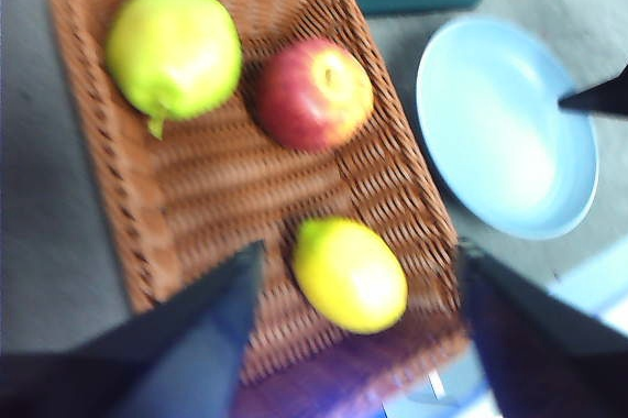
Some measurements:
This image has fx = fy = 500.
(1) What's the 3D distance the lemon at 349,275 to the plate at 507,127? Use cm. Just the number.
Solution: 28.4
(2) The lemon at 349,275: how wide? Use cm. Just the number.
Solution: 8.1
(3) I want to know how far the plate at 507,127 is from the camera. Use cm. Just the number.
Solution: 50.3
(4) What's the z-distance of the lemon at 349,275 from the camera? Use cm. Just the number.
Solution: 28.5
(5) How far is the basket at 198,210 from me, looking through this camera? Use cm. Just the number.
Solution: 31.2
